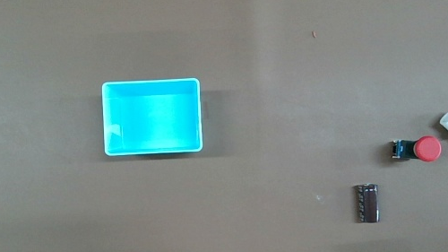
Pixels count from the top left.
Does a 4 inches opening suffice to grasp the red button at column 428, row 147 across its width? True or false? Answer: True.
